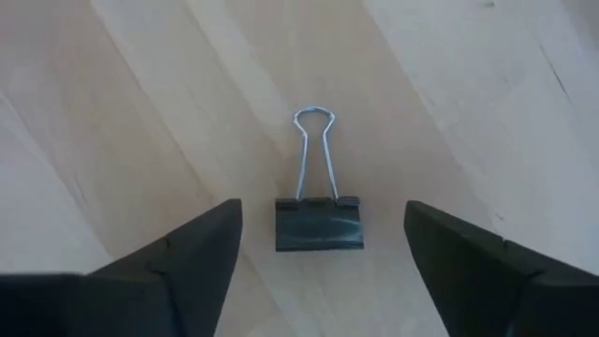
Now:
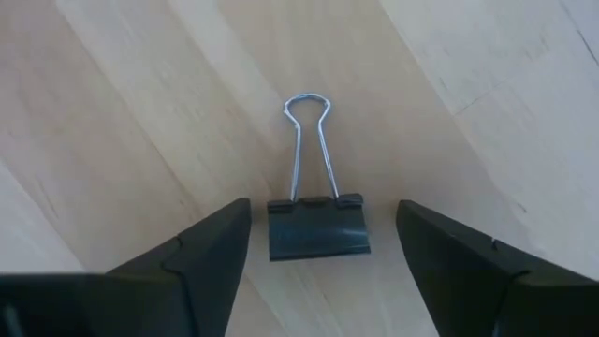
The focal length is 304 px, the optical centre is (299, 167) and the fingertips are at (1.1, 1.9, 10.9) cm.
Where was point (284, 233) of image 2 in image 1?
[290, 227]
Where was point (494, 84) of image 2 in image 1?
[477, 106]
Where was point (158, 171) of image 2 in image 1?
[180, 168]
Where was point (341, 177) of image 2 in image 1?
[341, 181]
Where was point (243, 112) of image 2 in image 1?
[258, 120]
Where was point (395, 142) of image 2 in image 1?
[389, 152]
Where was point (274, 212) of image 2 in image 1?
[282, 209]
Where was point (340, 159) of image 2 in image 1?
[340, 165]
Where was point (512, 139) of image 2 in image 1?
[491, 154]
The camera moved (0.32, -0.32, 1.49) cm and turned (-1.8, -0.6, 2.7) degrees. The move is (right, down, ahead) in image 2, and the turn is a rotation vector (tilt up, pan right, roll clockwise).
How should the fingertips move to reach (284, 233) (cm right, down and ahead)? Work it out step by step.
Same point in image 1: (290, 227)
Lens distortion: small
Corrected for the turn = (290, 227) rotated by (1.8, 0.6, -2.7) degrees = (296, 217)
Parallax in y = 217 - 233 = -16 px
Pixels from centre = 217 - 167 = 50 px
Depth = (focal length * move down - pixels from centre * move ahead) / parallax = (304 * (-0.32) - 50 * 1.49) / (-16) = (-97.28 - 74.5) / (-16) = -171.78 / (-16) = 10.7 cm
Right of the camera = (x - centre x) * depth / focal length = (284 - 299) * 10.7 / 304 = -0.5 cm
Down from the camera = (y - centre y) * depth / focal length = (233 - 167) * 10.7 / 304 = 2.3 cm
Offset = (right, down, depth) - fingertips = (-0.5, 2.3, 10.7) - (1.1, 1.9, 10.9) = (-1.6, 0.4, -0.2) cm
Between the fingers? yes
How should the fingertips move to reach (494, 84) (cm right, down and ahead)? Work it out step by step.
Same point in image 1: (477, 106)
Lens distortion: small
Corrected for the turn = (477, 106) rotated by (1.8, 0.6, -2.7) degrees = (479, 87)
Parallax in x = 479 - 494 = -15 px
Pixels from centre = 479 - 299 = 180 px
Depth = (focal length * move right - pixels from centre * move ahead) / parallax = (304 * 0.32 - 180 * 1.49) / (-15) = (97.28 - 268.2) / (-15) = -170.92 / (-15) = 11.4 cm
Right of the camera = (x - centre x) * depth / focal length = (494 - 299) * 11.4 / 304 = 7.3 cm
Down from the camera = (y - centre y) * depth / focal length = (84 - 167) * 11.4 / 304 = -3.1 cm
Offset = (right, down, depth) - fingertips = (7.3, -3.1, 11.4) - (1.1, 1.9, 10.9) = (6.2, -5.0, 0.5) cm
Between the fingers? no
